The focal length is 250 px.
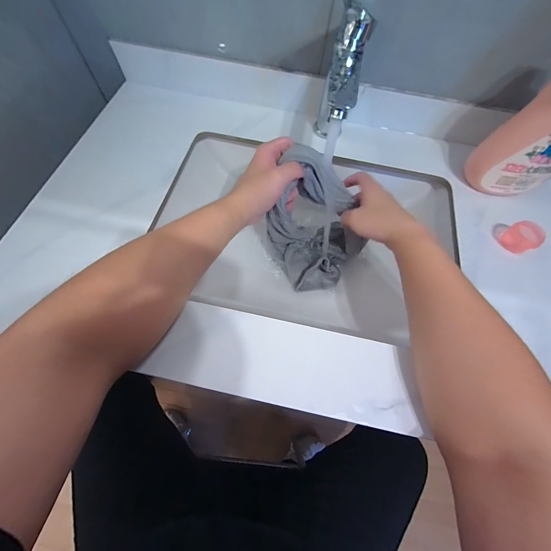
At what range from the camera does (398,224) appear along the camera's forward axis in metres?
0.320

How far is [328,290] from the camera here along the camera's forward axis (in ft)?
1.489

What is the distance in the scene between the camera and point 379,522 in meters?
0.534

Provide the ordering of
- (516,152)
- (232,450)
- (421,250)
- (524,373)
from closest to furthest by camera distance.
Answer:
(524,373), (421,250), (516,152), (232,450)

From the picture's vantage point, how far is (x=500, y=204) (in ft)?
1.311

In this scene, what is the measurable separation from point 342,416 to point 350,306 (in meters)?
0.191

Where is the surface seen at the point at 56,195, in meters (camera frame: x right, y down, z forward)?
(-0.318, -0.115, 0.364)

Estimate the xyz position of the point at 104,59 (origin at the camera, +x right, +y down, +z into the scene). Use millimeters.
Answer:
(-311, -392, 457)

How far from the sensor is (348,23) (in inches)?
12.66

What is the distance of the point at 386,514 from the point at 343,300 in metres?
0.492

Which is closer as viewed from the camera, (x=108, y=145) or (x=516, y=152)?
(x=516, y=152)

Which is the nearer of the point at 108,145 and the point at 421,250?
the point at 421,250

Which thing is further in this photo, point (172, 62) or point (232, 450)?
point (232, 450)

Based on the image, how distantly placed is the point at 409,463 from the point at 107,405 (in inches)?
26.82

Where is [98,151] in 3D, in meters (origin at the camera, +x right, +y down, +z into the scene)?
(-0.301, -0.212, 0.427)

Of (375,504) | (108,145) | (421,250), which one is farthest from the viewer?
(375,504)

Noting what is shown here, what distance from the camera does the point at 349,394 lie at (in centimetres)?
28.6

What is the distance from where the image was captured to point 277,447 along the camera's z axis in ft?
2.985

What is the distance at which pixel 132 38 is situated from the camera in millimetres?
426

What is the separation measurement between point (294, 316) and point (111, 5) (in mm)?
565

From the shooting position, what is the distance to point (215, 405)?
3.178 ft

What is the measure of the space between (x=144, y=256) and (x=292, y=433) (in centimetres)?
91.7

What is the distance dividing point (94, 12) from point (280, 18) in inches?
11.80
